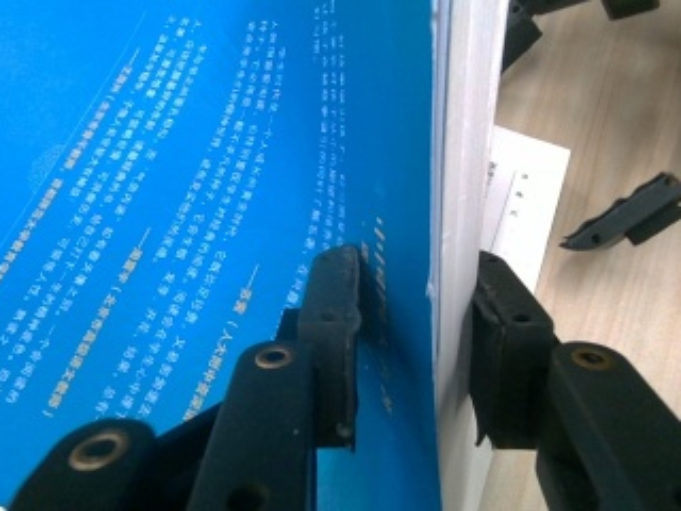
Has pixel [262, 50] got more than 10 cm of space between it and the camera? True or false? true
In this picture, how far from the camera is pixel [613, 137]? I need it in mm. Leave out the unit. 207
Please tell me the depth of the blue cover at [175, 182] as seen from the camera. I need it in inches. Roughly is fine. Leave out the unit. 8
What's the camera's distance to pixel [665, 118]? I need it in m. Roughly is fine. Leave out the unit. 0.21
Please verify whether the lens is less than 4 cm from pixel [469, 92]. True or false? false
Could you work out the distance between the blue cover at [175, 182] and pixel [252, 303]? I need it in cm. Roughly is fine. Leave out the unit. 6
